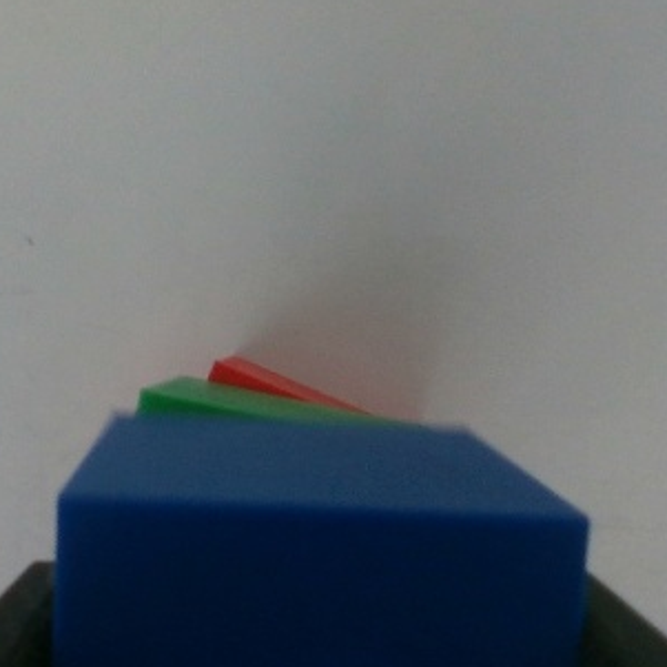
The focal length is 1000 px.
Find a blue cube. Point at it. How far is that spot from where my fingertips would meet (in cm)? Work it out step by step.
Where the fingertips would meet: at (297, 637), depth ≈ 11.9 cm
Blue cube: at (322, 572), depth ≈ 10.0 cm
Ahead = object depth − fingertip depth = 10.0 − 11.9 = -1.9 cm
Right of the fingertips ≈ 0.1 cm
Down from the fingertips ≈ -1.1 cm
Distance = √(ahead² + right² + down²) = √((-1.9)² + 0.1² + (-1.1)²) = 2.2 cm
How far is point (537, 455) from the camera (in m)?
0.244
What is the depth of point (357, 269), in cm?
24.3
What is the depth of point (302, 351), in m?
0.245
